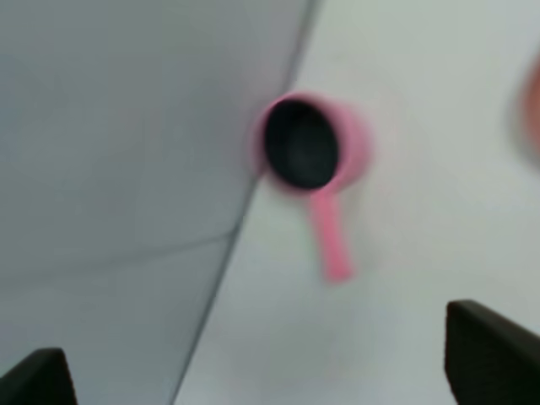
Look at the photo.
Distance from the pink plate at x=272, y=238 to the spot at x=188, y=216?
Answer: Not found
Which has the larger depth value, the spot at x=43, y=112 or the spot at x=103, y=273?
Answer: The spot at x=103, y=273
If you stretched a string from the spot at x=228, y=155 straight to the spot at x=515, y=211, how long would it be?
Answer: 9.8 inches
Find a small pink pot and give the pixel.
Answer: x=308, y=143
